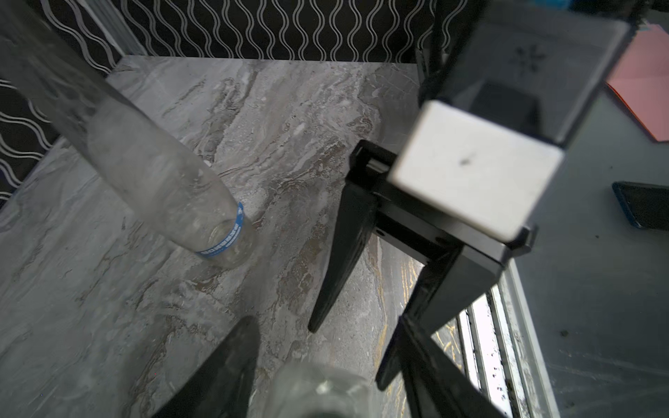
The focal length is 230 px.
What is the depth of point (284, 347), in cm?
28.6
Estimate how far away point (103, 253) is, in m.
0.35
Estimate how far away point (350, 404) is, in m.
0.26
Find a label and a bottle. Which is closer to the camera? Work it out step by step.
Label: pixel (228, 240), depth ≈ 26.8 cm
Bottle: pixel (166, 183), depth ≈ 18.7 cm
Comparison: 18.7 < 26.8
Closer: bottle
